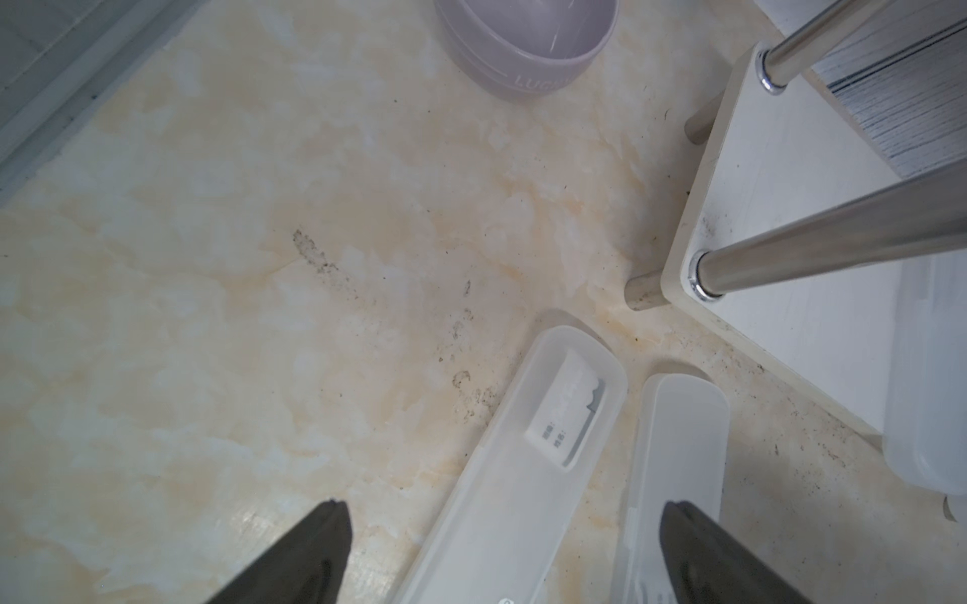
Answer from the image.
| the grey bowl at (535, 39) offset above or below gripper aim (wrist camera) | Up 145 mm |
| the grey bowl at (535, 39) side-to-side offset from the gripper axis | Right 28 mm |
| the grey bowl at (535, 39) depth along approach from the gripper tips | 229 mm |
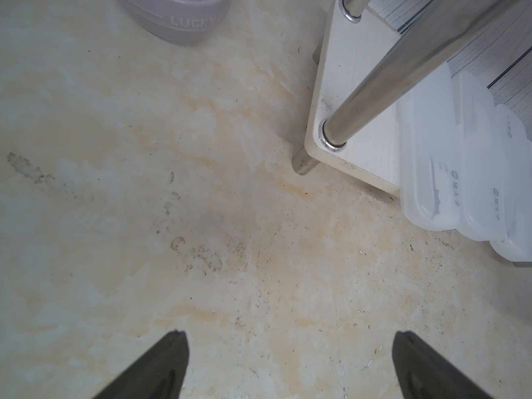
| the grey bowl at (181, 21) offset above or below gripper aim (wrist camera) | Up 135 mm |
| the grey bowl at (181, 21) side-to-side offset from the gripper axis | Left 83 mm |
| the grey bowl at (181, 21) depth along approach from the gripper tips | 164 mm |
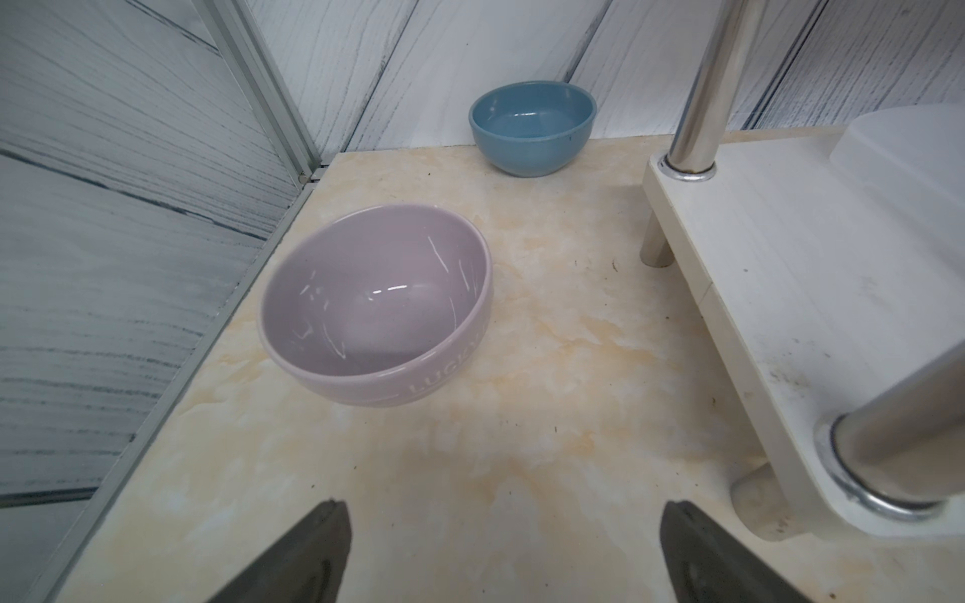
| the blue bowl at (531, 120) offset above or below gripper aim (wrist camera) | Up 103 mm |
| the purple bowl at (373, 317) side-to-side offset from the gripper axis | Left 74 mm |
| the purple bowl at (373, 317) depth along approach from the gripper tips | 123 mm |
